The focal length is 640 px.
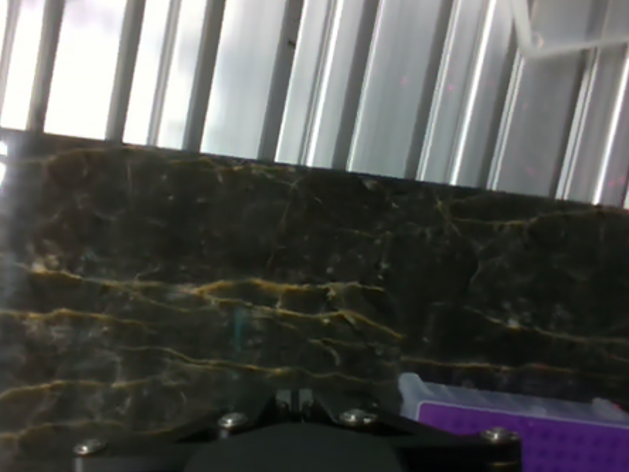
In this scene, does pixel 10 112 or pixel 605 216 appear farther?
pixel 605 216

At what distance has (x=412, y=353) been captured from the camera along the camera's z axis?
1.165 ft

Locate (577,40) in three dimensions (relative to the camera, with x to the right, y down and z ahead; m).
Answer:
(0.141, -0.105, 0.346)

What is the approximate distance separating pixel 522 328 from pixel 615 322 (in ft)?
0.174

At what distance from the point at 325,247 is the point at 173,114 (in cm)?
10.7

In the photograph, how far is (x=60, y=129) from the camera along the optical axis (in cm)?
33.0

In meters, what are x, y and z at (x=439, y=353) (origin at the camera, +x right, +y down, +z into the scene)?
(0.069, 0.065, 0.356)

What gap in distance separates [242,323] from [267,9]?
16.7cm

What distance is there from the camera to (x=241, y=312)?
345 mm

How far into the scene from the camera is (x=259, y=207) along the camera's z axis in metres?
0.340

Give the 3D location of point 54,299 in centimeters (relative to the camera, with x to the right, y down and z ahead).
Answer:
(-13.7, 3.3, 33.7)

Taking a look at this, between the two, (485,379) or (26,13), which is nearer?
(26,13)

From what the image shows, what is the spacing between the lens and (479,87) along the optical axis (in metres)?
0.346

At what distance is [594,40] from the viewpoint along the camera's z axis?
0.347 meters

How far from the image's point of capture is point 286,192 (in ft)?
1.117

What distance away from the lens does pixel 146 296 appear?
34.0 cm

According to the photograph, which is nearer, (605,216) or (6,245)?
(6,245)

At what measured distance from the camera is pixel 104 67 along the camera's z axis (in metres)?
0.329

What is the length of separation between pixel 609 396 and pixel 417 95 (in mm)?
201

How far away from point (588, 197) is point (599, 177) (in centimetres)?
1.2

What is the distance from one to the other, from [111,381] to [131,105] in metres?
0.147
